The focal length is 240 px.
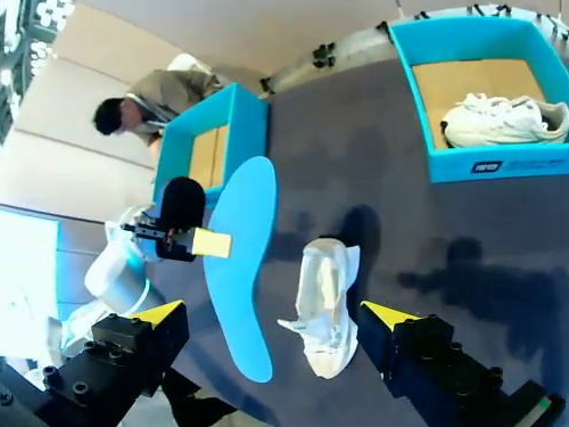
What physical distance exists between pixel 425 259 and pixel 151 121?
4.755 feet

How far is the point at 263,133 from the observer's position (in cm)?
64.0

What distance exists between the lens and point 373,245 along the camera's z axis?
1.464 feet

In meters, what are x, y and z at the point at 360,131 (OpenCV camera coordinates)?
(0.171, -0.184, 0.499)

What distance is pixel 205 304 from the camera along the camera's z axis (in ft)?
2.263

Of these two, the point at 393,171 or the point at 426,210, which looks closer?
the point at 426,210

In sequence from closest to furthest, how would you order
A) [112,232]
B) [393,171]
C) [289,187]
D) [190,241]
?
1. [190,241]
2. [112,232]
3. [393,171]
4. [289,187]

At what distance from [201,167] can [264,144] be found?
281 mm

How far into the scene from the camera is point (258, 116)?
0.627 metres

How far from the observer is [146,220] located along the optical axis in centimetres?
25.7

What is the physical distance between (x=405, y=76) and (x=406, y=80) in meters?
0.011

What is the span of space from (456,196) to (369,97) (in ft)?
0.983

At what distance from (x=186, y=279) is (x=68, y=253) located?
134.6cm

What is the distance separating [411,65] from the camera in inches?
16.96

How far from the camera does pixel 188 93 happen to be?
111.5 centimetres

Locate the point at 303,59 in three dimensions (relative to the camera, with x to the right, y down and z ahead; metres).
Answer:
(0.156, -1.172, 1.558)

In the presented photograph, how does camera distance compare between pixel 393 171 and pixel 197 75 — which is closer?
pixel 393 171

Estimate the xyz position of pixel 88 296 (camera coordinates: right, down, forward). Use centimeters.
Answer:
(-160.6, 67.9, 139.1)

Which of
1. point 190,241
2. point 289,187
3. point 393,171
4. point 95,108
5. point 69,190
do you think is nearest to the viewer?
point 190,241

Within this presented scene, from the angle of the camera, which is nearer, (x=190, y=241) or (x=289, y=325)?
(x=190, y=241)

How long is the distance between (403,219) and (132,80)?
2.582 m

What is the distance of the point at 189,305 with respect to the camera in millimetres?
737

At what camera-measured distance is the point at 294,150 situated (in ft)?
1.947
